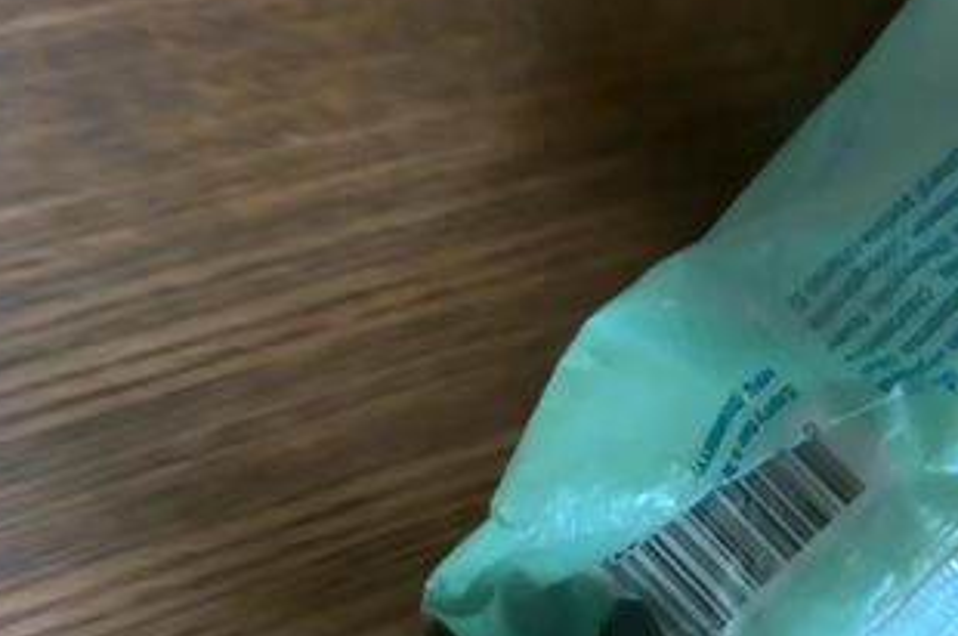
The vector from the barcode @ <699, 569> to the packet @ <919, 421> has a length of 1 inch.
